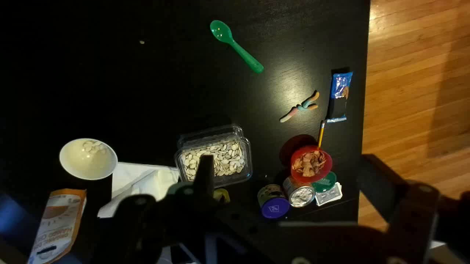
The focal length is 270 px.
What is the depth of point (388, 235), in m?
0.079
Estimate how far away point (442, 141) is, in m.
2.025
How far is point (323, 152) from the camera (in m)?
0.753
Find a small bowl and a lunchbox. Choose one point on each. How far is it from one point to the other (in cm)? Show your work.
Small bowl: at (88, 158), depth ≈ 63.3 cm
Lunchbox: at (227, 161), depth ≈ 69.8 cm
Difference across the image ≈ 32.6 cm
Depth difference = 69.8 − 63.3 = 6.5 cm
Straight-line distance = √(difference across the image² + depth difference²) = √(32.6² + 6.5²) = 33.2 cm
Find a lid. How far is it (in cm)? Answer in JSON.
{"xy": [208, 135], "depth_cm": 68.1}
